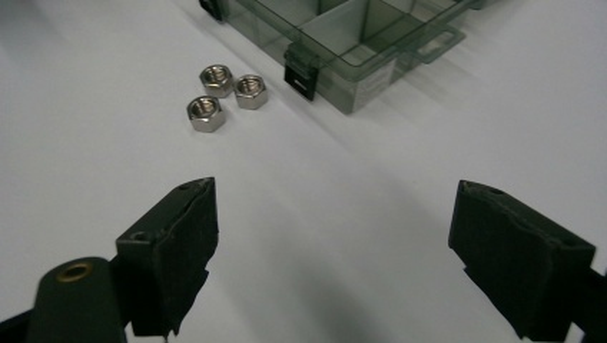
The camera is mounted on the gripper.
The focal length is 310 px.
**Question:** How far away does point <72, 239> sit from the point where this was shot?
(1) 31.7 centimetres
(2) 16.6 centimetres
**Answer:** (2)

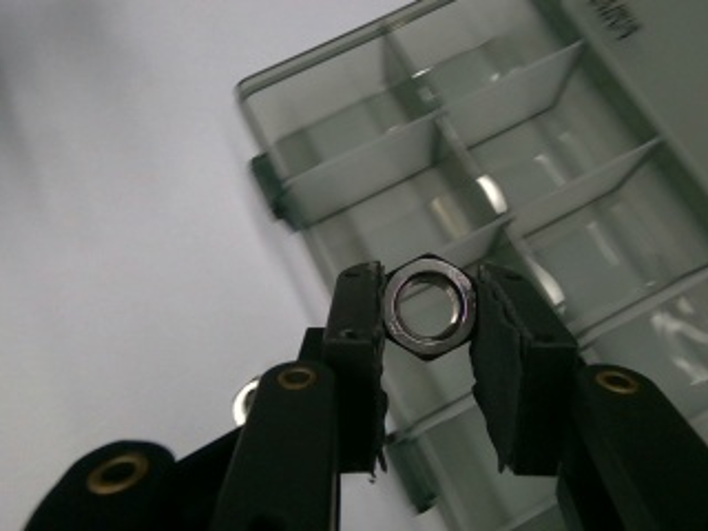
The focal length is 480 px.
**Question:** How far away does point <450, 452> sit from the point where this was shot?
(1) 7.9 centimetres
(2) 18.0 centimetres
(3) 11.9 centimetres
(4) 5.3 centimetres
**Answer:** (2)

